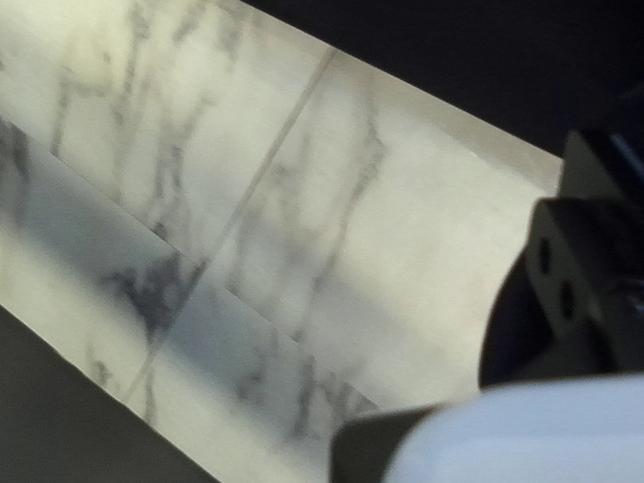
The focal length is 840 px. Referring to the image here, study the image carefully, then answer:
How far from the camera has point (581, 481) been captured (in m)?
0.071

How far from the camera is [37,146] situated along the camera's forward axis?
1.530 ft

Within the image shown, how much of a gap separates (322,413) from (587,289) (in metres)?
0.378

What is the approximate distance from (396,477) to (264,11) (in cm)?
30.0

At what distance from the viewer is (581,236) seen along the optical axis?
0.441 feet

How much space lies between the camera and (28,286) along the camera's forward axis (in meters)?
0.541

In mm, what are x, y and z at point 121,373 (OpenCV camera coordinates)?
(-130, 85, 548)

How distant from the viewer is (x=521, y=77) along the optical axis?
32.3 centimetres

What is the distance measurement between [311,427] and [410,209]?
0.562 ft

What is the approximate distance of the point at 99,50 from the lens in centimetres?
40.8

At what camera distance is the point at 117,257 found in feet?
1.601

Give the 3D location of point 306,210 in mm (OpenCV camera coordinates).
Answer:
(-8, -15, 408)

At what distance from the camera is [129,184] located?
45.1cm

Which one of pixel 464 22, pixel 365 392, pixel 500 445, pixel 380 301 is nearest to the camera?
pixel 500 445

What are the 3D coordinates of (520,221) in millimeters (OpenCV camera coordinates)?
(83, -9, 363)

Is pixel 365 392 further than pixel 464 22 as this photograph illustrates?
Yes

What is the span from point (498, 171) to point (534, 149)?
0.060 feet

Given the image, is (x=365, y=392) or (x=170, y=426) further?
(x=170, y=426)

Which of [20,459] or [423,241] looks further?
[20,459]

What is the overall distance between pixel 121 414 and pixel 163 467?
45 mm

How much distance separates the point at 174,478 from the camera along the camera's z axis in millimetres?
571

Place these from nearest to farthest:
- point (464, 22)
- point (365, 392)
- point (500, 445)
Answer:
point (500, 445)
point (464, 22)
point (365, 392)

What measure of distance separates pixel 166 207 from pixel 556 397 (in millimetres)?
386
